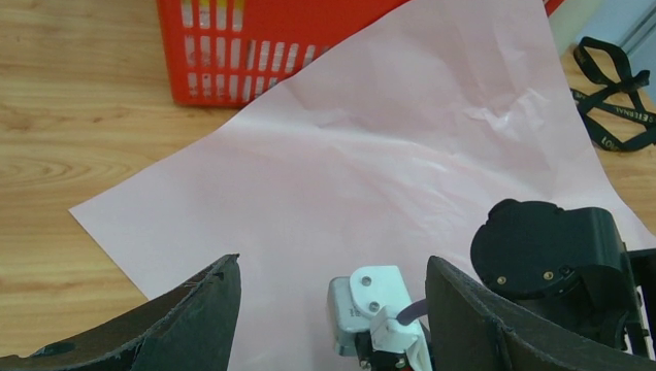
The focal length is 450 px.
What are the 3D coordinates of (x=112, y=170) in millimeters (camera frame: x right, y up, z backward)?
(-213, 14, -445)

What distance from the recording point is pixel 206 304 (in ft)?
0.35

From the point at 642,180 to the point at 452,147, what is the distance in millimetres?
350

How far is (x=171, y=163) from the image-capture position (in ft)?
1.54

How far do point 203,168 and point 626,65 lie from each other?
0.83 metres

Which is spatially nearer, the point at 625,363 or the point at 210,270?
the point at 625,363

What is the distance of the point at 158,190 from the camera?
0.45 meters

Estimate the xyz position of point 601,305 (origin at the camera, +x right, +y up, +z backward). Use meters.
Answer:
(0.134, -0.059, -0.211)

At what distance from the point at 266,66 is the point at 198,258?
0.696ft

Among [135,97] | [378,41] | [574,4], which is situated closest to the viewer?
[378,41]

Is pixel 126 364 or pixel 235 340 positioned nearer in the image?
pixel 126 364

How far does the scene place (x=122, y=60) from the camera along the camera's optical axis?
0.54 metres

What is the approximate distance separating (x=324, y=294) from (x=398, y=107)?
0.23 metres

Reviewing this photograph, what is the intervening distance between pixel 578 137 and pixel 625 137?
0.25m

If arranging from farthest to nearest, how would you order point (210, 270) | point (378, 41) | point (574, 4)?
point (574, 4), point (378, 41), point (210, 270)

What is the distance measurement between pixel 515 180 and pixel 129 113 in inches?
18.65

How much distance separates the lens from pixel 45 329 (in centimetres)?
34.5

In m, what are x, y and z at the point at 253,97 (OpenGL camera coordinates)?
(-0.085, 0.100, -0.519)

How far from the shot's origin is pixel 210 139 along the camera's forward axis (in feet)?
1.64

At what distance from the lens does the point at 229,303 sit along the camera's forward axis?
13.0 centimetres

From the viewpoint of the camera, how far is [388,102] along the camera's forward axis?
519mm

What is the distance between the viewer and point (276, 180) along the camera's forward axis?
1.607 ft

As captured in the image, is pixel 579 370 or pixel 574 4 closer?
pixel 579 370
